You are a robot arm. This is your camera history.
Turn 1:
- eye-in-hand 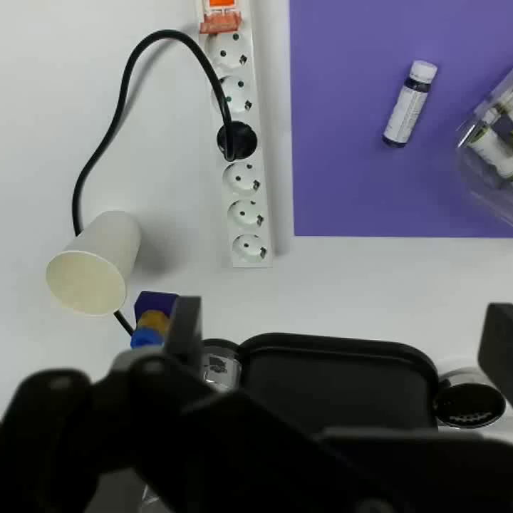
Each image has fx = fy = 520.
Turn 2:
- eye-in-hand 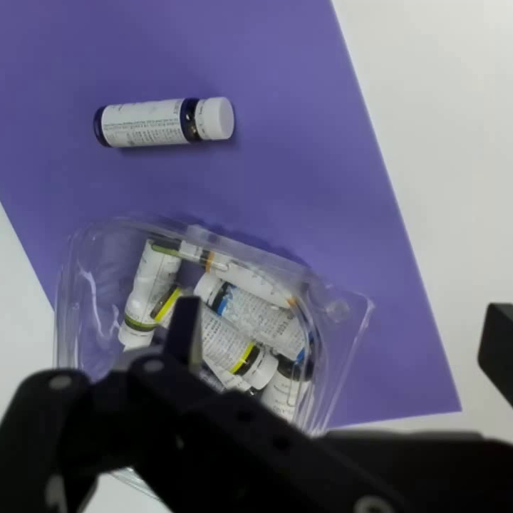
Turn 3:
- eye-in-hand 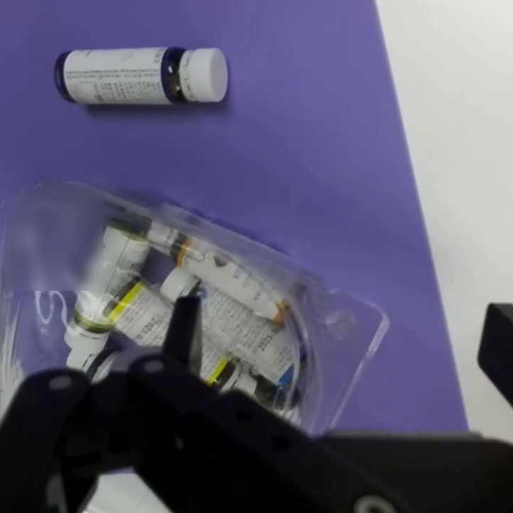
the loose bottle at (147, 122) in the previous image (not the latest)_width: 24 millimeters
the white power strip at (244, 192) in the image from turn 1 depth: 548 millimeters
